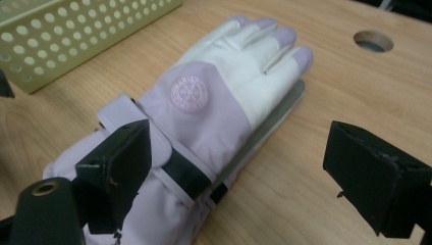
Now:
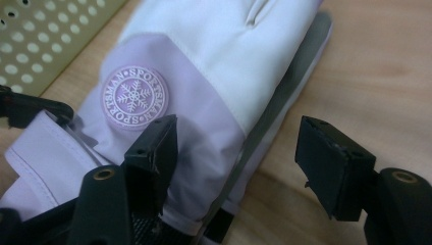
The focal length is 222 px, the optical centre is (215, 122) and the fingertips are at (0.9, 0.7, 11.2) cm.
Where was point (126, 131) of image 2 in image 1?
[180, 111]
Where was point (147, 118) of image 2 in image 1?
[194, 107]
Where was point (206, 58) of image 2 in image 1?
[234, 84]
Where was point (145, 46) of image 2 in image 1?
[201, 68]
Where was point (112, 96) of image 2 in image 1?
[177, 89]
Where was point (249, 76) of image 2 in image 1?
[258, 99]
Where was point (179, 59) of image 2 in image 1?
[219, 81]
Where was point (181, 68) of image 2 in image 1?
[219, 86]
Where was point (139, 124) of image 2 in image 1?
[189, 109]
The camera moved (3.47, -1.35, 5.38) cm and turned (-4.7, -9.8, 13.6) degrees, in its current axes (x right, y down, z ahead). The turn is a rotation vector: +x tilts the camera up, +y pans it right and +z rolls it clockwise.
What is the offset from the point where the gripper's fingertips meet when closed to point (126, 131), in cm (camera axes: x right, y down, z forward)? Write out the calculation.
Same point in image 1: (180, 111)
Lens distortion: small
Without the rotation = (180, 111) rotated by (4.7, 9.8, -13.6) degrees = (214, 97)
Disparity in x = 214 − 126 = 88 px
Pixels from centre = 214 − 215 = -1 px
Depth = (focal length × move right − pixels from centre × move ahead) / disparity = (222 × 3.47 − (-1) × 5.38) / 88 = (770.34 − (-5.38)) / 88 = 775.72 / 88 = 8.8 cm
Right of the camera = (x − centre x) × depth / focal length = (126 − 215) × 8.8 / 222 = -3.5 cm
Down from the camera = (y − centre y) × depth / focal length = (131 − 122) × 8.8 / 222 = 0.4 cm
From the fingertips = (right, down, depth) − fingertips = (-3.5, 0.4, 8.8) − (0.9, 0.7, 11.2) = (-4.4, -0.3, -2.4) cm
Between the fingers? maybe
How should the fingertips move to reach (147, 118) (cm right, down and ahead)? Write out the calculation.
Same point in image 1: (194, 107)
Lens distortion: small
Without the rotation = (194, 107) rotated by (4.7, 9.8, -13.6) degrees = (227, 90)
Disparity in x = 227 − 147 = 80 px
Pixels from centre = 227 − 215 = 12 px
Depth = (focal length × move right − pixels from centre × move ahead) / disparity = (222 × 3.47 − 12 × 5.38) / 80 = (770.34 − 64.56) / 80 = 705.78 / 80 = 8.8 cm
Right of the camera = (x − centre x) × depth / focal length = (147 − 215) × 8.8 / 222 = -2.7 cm
Down from the camera = (y − centre y) × depth / focal length = (118 − 122) × 8.8 / 222 = -0.2 cm
From the fingertips = (right, down, depth) − fingertips = (-2.7, -0.2, 8.8) − (0.9, 0.7, 11.2) = (-3.6, -0.9, -2.4) cm
Between the fingers? maybe
